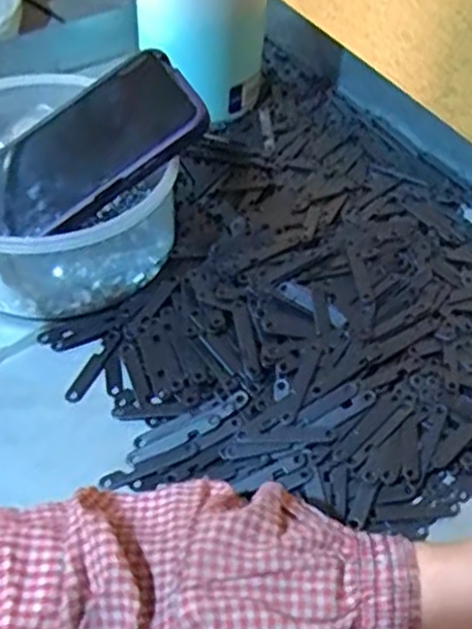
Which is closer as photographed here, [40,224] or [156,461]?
[156,461]

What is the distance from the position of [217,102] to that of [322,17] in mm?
1174

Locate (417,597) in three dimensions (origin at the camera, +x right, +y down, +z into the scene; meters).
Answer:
(0.070, 0.110, 0.280)

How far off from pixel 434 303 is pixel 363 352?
64 millimetres

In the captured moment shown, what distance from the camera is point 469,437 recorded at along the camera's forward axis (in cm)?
40.0

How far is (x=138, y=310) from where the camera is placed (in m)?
0.46

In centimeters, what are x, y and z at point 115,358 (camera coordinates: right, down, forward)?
(-6.7, 2.6, 43.8)

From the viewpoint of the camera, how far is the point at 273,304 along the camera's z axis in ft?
1.45

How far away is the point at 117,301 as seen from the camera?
46.0 centimetres

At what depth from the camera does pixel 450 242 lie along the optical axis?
50.3 centimetres

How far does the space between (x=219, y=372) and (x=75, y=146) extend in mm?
167

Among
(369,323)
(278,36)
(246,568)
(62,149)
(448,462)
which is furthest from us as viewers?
(278,36)

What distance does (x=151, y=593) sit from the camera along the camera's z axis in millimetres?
284

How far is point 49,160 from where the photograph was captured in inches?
19.50

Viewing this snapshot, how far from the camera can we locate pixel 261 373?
41.3cm

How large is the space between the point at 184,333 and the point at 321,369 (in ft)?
0.27

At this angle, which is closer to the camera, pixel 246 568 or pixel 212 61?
pixel 246 568

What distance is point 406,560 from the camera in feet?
0.95

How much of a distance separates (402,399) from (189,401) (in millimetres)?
116

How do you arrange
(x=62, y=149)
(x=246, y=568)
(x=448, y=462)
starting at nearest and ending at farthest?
1. (x=246, y=568)
2. (x=448, y=462)
3. (x=62, y=149)

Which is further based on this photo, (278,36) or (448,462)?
(278,36)

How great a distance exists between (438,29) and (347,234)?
1.12 meters

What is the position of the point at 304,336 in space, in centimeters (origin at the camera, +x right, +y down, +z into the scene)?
(3.9, 1.3, 42.5)
